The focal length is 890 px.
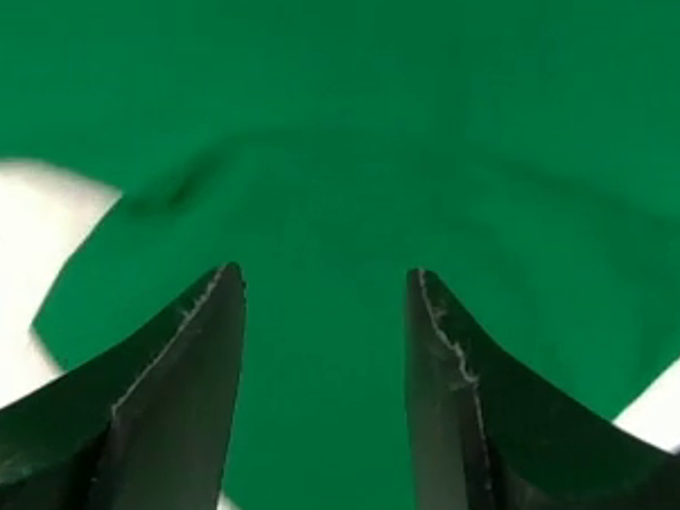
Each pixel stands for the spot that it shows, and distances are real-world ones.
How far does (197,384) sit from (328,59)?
19.2 centimetres

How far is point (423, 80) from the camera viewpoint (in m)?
0.28

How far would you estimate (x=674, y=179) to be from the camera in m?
0.27

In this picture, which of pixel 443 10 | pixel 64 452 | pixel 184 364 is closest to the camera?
pixel 64 452

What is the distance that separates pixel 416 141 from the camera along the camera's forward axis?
283 millimetres

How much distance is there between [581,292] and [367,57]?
3.99 inches

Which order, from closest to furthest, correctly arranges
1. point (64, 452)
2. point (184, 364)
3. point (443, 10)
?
point (64, 452), point (184, 364), point (443, 10)

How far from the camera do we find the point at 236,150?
28.9 cm

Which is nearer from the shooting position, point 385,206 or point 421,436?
point 421,436

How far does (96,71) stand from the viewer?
0.29 metres

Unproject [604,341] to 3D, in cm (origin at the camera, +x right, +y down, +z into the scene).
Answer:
(8.3, 2.7, 27.9)

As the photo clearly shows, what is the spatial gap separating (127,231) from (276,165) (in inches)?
2.15

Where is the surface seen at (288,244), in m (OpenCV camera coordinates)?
(-0.017, -0.004, 0.289)

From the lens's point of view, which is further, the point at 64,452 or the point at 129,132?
the point at 129,132

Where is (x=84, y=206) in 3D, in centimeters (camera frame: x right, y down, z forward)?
(-8.6, -1.7, 29.9)

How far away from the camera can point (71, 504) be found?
62 millimetres

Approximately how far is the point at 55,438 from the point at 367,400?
215mm

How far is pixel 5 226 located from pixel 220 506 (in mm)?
119

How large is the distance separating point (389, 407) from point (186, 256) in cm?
8.3

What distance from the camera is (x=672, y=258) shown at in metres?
0.27

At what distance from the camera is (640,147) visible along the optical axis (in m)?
0.27

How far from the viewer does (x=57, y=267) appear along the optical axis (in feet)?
0.99

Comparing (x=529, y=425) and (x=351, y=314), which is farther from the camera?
(x=351, y=314)
